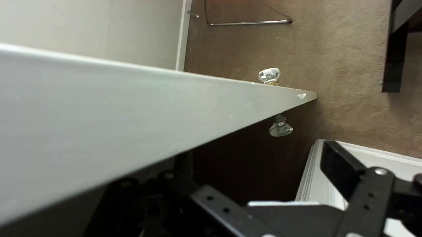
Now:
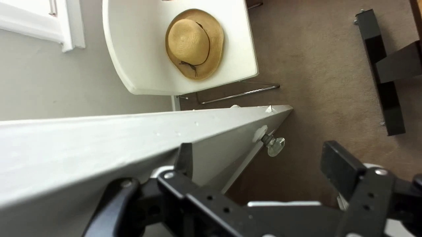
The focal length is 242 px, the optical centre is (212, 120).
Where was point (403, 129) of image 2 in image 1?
[398, 89]
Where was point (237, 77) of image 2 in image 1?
out of view
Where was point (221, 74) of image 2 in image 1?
out of view
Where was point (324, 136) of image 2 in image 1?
[320, 84]
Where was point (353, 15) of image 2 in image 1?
out of view
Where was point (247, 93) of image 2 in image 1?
[258, 23]
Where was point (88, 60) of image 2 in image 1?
out of view
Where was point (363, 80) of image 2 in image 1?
[378, 32]
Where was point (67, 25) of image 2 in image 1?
out of view
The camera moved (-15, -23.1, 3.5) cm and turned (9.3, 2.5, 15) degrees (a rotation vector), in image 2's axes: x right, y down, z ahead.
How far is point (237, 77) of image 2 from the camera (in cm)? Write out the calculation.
In image 1: out of view, so can't triangulate
Depth by eye ≈ 109.6 cm
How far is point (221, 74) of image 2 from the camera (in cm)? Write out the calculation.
In image 1: out of view, so can't triangulate
Depth by eye ≈ 112.5 cm
